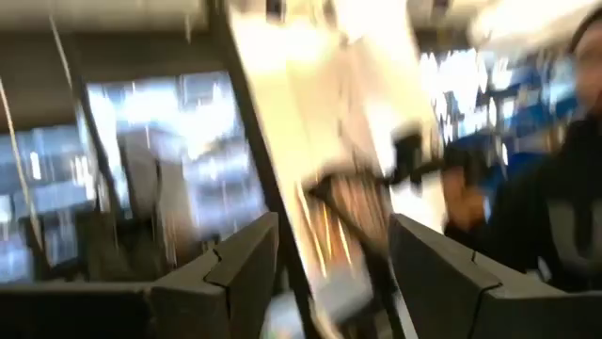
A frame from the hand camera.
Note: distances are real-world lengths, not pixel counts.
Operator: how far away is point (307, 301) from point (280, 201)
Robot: ~0.23 m
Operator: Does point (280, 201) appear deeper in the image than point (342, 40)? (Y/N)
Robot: N
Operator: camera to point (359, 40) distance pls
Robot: ~3.26 m
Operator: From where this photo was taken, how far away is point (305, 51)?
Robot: ~3.38 m
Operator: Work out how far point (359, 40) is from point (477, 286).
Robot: ~3.56 m
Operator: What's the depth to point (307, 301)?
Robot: ~0.68 m
